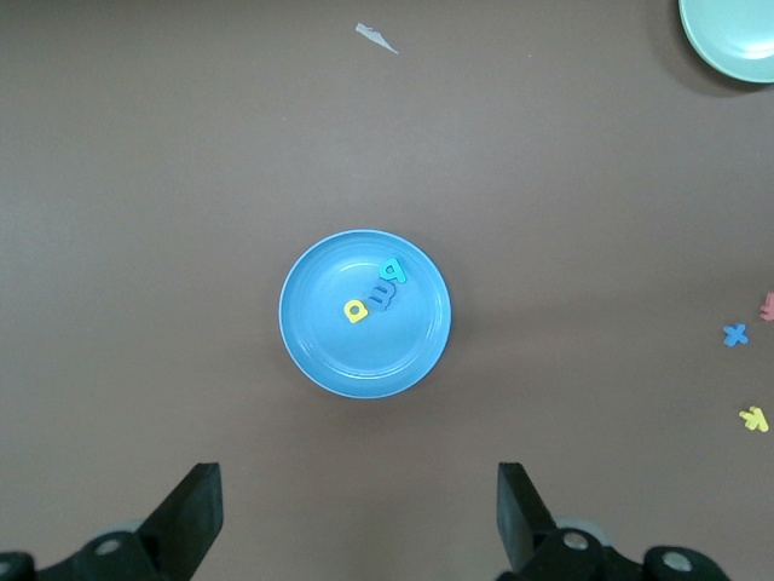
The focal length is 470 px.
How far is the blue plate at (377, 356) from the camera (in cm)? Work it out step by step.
Physical span ≈ 19.7 cm
Edge pixels: (279, 314), (450, 314)
Span in pixels = 450 - 279 = 171 px
Distance from the camera = focal length · physical span / span in pixels = 470 · 19.7 / 171 = 54.1 cm
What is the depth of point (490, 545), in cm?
60.1
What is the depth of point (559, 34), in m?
0.523
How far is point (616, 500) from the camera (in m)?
0.592
